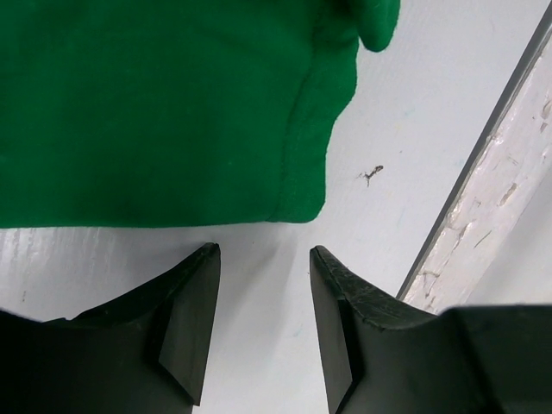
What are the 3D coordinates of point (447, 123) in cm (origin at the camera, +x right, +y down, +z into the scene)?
(9.4, -4.9, 18.6)

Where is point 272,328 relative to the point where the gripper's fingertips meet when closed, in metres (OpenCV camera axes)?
(0.003, 0.050, 0.042)

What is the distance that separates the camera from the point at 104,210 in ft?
0.39

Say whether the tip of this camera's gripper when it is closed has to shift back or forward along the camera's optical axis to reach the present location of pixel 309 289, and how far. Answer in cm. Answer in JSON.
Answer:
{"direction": "forward", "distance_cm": 4.2}

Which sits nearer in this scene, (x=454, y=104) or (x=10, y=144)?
(x=10, y=144)

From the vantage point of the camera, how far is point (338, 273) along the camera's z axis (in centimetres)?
10.5

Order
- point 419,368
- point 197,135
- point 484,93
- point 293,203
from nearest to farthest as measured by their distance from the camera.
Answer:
point 419,368 → point 197,135 → point 293,203 → point 484,93

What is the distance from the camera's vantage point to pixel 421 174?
194 mm

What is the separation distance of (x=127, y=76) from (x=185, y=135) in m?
0.03

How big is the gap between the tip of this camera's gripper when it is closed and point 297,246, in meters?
0.03

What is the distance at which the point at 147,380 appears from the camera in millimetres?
69

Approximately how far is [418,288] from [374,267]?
2.13 inches

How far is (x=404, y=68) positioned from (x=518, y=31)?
0.08 meters

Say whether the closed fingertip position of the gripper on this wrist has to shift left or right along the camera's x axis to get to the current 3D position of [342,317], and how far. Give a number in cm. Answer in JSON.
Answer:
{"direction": "right", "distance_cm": 2.1}

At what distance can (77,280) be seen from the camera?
0.423 feet

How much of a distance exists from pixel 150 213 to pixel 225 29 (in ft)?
0.23

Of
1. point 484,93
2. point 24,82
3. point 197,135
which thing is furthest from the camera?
point 484,93

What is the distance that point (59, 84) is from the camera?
98mm

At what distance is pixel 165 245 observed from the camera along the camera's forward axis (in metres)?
0.14

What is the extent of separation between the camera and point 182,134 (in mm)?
119

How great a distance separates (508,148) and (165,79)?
8.46 inches

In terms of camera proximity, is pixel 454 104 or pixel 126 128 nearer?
pixel 126 128

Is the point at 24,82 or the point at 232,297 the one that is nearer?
the point at 24,82

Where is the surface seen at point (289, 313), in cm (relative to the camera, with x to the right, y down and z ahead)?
(0.6, 5.8, 19.3)

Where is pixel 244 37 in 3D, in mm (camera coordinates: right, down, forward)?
(-11, -59, 113)

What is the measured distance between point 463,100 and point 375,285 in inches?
4.76

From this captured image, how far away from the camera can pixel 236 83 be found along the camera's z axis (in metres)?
0.12
